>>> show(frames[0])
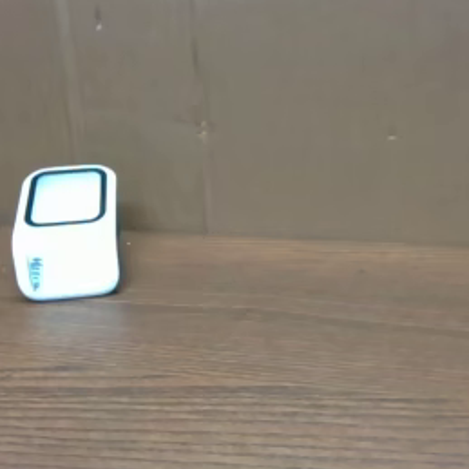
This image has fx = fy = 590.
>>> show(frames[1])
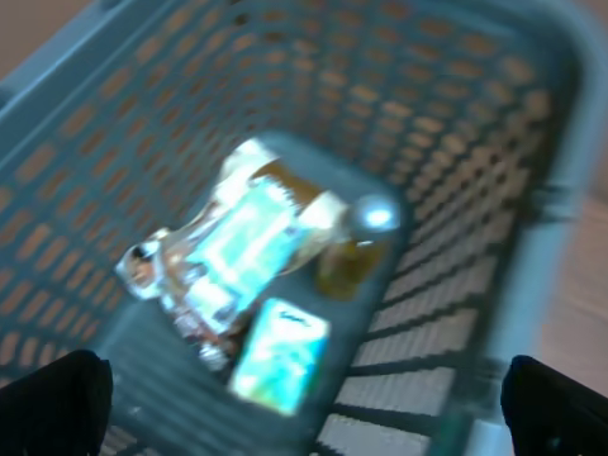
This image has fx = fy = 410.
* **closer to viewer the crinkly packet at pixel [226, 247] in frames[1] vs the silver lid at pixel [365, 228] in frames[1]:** The silver lid.
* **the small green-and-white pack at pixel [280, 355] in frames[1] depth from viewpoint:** 30.2 centimeters.
